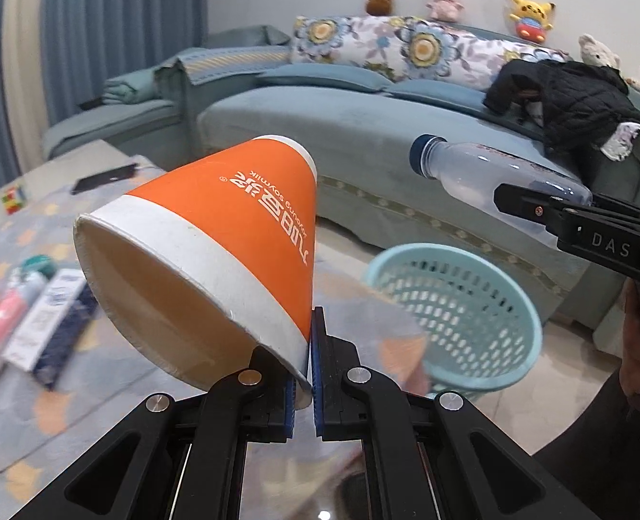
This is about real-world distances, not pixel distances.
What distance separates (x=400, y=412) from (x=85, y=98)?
2.479 m

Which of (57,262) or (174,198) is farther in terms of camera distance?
(57,262)

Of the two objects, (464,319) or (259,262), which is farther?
(464,319)

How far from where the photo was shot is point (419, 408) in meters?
0.071

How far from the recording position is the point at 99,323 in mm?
229

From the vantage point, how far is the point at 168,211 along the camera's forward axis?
0.236 feet

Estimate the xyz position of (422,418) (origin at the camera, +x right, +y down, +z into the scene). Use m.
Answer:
(0.028, 0.043, 0.068)

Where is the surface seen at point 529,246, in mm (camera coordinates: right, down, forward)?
(542, -28, 620)

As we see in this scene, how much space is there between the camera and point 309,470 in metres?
0.155

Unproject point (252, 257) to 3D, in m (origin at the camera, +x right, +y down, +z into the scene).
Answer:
(-0.019, -0.001, 0.081)

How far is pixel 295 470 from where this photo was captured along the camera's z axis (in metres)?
0.155

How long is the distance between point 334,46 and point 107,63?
5.615 ft

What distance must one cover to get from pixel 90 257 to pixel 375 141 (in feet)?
2.539

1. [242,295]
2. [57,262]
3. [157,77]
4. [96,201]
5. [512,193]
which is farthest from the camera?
[157,77]

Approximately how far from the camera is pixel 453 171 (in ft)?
0.652

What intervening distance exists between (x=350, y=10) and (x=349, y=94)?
0.876 m

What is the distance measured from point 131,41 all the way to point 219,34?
728 mm

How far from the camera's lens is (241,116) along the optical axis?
994 mm

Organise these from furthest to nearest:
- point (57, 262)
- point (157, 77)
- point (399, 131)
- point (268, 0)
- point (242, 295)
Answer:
1. point (268, 0)
2. point (157, 77)
3. point (399, 131)
4. point (57, 262)
5. point (242, 295)

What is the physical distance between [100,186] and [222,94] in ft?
3.041

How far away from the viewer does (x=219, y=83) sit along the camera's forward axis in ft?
3.655

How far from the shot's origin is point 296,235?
10.5cm

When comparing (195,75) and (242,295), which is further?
(195,75)
